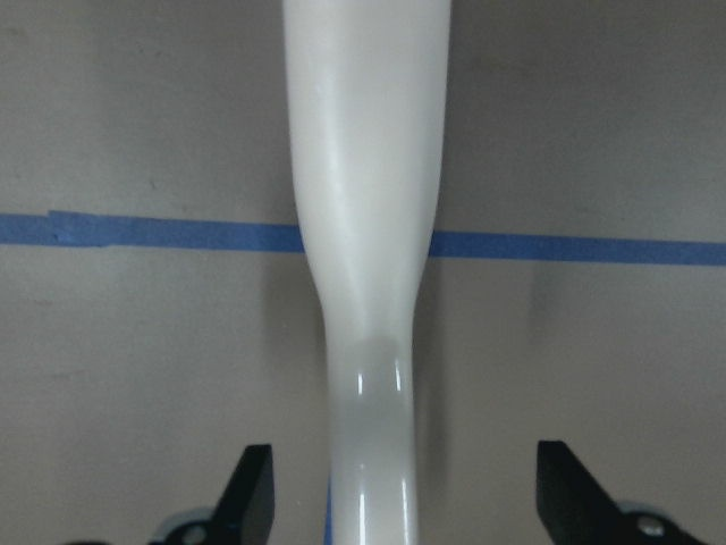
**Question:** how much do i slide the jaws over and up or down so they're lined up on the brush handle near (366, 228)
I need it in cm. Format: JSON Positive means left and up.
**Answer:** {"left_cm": 1.2, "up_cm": 7.2}

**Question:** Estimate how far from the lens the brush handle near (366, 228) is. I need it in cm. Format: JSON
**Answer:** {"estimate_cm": 12.4}

